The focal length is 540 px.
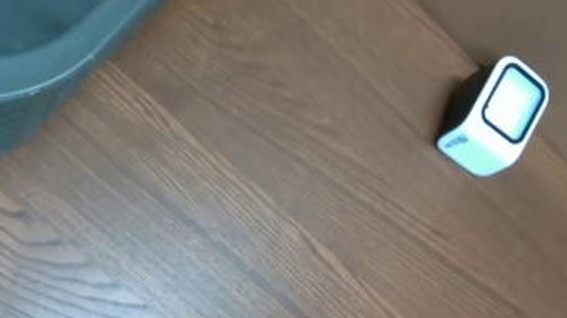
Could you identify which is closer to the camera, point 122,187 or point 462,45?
point 122,187

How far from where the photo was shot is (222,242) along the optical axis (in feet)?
1.734

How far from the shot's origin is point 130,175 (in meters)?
0.504

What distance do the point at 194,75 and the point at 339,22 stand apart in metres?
0.212

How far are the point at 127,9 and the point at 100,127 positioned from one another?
0.199 meters

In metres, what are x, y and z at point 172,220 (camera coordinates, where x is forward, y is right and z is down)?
(0.511, -0.106, 0.059)

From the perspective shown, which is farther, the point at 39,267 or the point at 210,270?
the point at 210,270

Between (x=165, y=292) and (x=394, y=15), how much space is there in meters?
0.464

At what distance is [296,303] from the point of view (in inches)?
21.49

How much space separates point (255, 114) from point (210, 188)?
101mm

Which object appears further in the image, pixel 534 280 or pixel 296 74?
pixel 534 280

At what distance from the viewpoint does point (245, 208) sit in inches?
21.66

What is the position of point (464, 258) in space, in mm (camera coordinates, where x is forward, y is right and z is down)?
(670, 223, 124)

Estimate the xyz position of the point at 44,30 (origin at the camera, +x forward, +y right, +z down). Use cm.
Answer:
(50.3, -22.3, -11.9)

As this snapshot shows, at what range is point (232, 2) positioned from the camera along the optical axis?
613 mm

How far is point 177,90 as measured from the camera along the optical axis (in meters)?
0.551

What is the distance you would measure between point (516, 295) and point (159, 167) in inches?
19.06

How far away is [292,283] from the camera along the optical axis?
551 mm

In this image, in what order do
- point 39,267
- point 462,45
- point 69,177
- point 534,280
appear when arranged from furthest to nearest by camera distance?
point 462,45
point 534,280
point 69,177
point 39,267

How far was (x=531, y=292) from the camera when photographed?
0.709m

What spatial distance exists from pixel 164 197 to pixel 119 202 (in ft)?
0.141

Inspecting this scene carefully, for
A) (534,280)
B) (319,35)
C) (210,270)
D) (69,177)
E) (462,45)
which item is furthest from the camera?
(462,45)

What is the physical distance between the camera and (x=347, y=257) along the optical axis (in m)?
0.591
